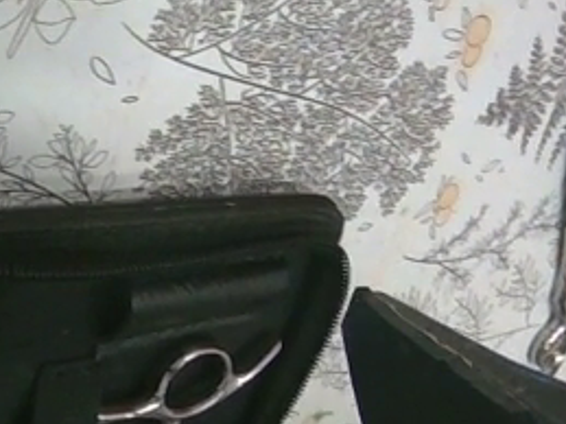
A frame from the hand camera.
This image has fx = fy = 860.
Depth comparison of pixel (x=446, y=143) and pixel (x=453, y=377): the farther is pixel (x=446, y=143).
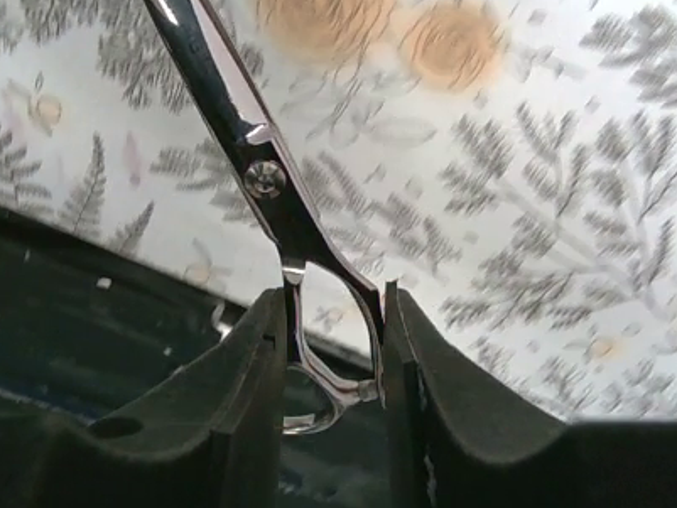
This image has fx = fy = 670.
Depth comparison of pixel (x=318, y=34) and pixel (x=480, y=350): the farther is pixel (x=480, y=350).
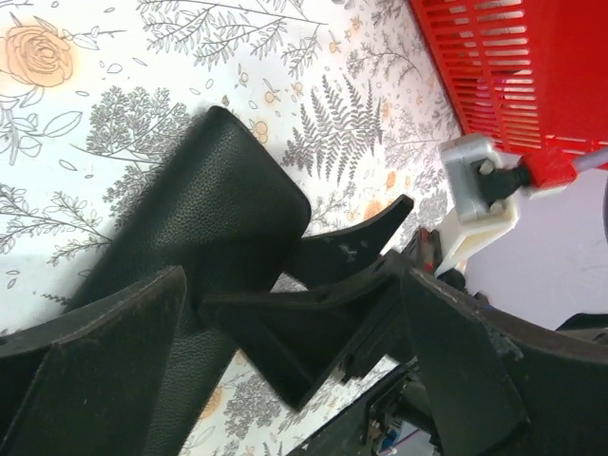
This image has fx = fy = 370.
Depth comparison of pixel (x=373, y=17) and pixel (x=96, y=294): the farther is pixel (x=373, y=17).
